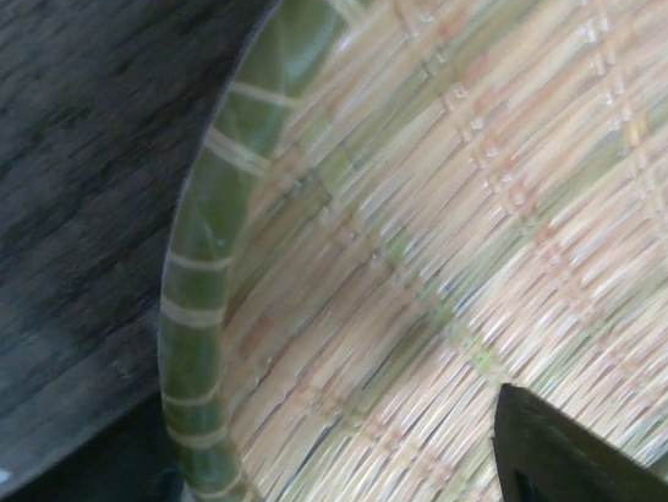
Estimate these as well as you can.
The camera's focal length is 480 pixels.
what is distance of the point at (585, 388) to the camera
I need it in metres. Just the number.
0.130
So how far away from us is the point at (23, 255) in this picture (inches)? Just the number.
3.0
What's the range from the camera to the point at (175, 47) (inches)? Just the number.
2.8
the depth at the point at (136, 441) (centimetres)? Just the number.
7.3
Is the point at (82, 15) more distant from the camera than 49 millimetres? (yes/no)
yes
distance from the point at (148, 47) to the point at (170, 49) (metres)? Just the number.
0.003
